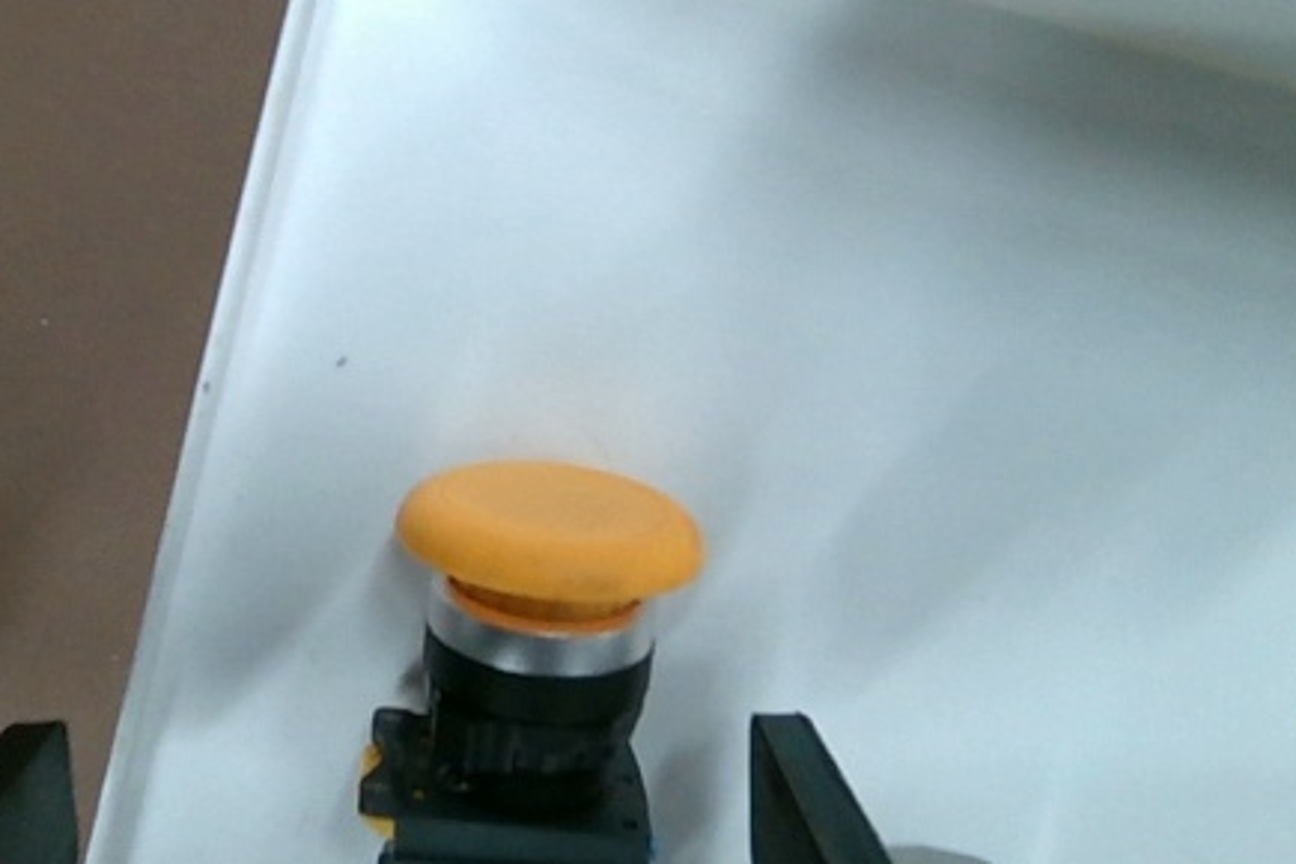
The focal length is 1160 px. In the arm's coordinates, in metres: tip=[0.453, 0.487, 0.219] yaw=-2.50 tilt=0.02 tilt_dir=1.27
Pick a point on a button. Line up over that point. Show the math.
Button: at (528, 677)
Spot straight below the gripper: (410, 737)
Gap right in the image ≈ 0.016 m
Gap up in the image ≈ 0.018 m
Image right, in the arm's axes = (cos(yaw), sin(yaw)) = (cos(-2.50), sin(-2.50)) = (-0.801, -0.598)
Image up, in the arm's axes = (-sin(yaw), cos(yaw)) = (0.598, -0.801)
Move = gap right × image right + gap up × image up = 0.016 × (-0.801, -0.598) + 0.018 × (0.598, -0.801) = (-0.002, -0.024) m
Goal = tip + move = (0.453, 0.487) + (-0.002, -0.024) = (0.451, 0.463) m
Length of the move = √((-0.002)² + (-0.024)²) = 0.024 m
Lined up to begin with (within 0.02 m)? 0.024 ≥ 0.02, so no
